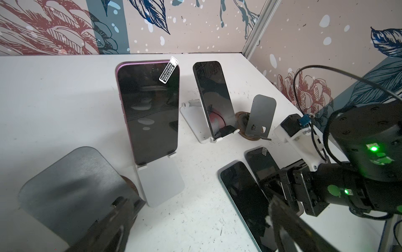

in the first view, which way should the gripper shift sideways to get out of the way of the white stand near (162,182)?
right

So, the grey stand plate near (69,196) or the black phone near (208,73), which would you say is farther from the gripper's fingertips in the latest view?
black phone

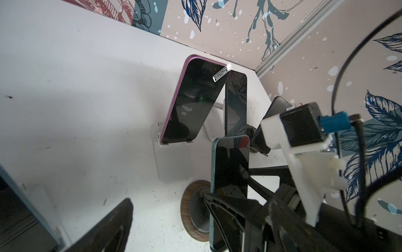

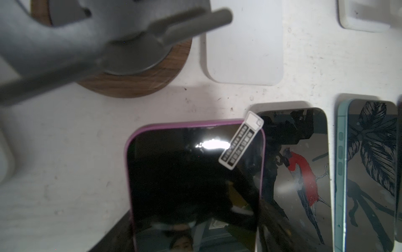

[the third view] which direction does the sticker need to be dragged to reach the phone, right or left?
right

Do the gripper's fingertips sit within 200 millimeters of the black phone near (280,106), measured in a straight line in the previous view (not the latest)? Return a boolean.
False

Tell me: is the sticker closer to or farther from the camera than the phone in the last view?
closer

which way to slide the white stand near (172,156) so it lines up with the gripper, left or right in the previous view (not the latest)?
right

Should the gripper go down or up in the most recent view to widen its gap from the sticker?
down

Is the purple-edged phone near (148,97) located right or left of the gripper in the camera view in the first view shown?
left

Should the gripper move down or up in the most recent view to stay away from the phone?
down

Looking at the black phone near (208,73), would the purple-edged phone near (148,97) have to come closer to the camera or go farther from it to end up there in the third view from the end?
farther

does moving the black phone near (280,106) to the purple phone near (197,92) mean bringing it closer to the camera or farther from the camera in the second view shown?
closer

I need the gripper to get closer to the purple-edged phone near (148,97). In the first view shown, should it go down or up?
up

